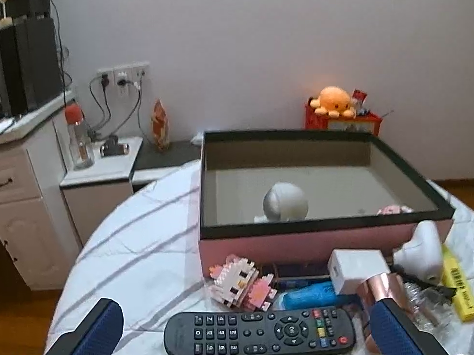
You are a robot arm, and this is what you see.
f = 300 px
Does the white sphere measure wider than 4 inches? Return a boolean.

false

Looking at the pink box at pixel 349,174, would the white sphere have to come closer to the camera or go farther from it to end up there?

farther

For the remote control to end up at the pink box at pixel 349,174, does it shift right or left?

right

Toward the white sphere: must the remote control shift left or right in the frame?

right

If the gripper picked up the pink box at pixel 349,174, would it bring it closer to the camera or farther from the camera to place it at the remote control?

closer

